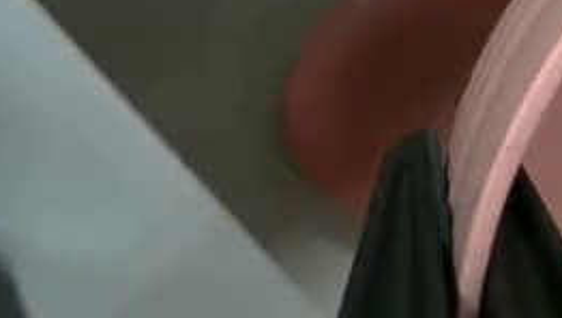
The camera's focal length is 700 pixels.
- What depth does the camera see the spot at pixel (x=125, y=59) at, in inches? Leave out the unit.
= 17.5
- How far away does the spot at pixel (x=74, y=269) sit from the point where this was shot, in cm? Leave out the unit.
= 13.2
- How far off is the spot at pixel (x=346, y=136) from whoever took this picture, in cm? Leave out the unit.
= 32.8
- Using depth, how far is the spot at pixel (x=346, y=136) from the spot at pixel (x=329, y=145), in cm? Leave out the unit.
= 0.9
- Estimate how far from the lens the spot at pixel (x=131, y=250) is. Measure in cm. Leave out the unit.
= 13.7
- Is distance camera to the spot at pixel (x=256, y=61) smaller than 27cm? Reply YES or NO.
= NO
